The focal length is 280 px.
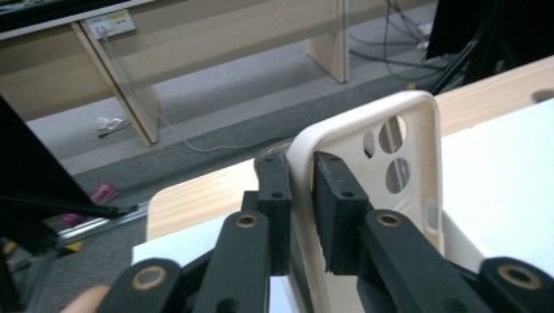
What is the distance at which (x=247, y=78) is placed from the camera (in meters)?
2.025

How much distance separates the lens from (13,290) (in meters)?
0.945

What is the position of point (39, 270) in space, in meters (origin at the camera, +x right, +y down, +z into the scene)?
(-0.898, 0.433, 1.070)

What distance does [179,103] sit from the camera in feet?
6.351

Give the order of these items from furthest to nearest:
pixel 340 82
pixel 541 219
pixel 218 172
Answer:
pixel 340 82, pixel 218 172, pixel 541 219

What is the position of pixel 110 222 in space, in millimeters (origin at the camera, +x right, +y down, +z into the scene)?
(-710, 281, 1207)

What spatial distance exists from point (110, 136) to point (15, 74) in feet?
1.980

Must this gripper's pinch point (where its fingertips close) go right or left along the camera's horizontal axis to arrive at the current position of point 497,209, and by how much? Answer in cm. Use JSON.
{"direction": "right", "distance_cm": 18.9}

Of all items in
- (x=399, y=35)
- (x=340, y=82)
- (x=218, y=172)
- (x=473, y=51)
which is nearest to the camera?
(x=218, y=172)

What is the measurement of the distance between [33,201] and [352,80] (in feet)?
5.469

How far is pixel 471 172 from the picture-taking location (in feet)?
0.940

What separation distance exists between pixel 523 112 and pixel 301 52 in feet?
6.580

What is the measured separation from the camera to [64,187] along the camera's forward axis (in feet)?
3.492

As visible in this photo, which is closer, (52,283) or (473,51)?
(52,283)

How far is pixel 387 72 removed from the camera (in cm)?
174.3

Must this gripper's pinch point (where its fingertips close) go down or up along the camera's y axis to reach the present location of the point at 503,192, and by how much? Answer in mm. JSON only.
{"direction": "down", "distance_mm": 26}

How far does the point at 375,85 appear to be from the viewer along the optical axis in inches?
65.43

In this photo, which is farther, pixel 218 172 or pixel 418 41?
pixel 418 41

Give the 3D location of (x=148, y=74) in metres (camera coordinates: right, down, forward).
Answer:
(-0.631, -0.406, 1.393)

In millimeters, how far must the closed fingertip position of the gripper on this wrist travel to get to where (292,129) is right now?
1392

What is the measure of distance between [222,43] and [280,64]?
0.766 m

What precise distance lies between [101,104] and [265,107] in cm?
133.0

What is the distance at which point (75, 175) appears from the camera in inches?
60.54

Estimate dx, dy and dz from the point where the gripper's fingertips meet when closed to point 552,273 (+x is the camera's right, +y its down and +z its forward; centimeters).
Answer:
(19.4, 7.8, 9.5)

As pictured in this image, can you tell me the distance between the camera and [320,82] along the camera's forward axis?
70.81 inches

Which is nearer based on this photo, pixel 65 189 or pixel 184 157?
pixel 65 189

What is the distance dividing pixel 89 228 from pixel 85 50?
2.569 ft
